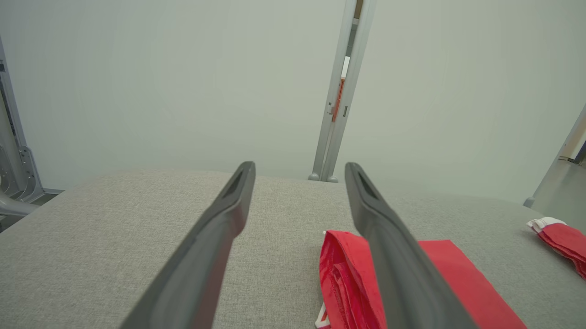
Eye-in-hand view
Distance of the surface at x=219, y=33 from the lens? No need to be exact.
25 inches.
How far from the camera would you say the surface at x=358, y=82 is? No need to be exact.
28 inches.
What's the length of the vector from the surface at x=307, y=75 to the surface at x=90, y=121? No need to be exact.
28 inches.
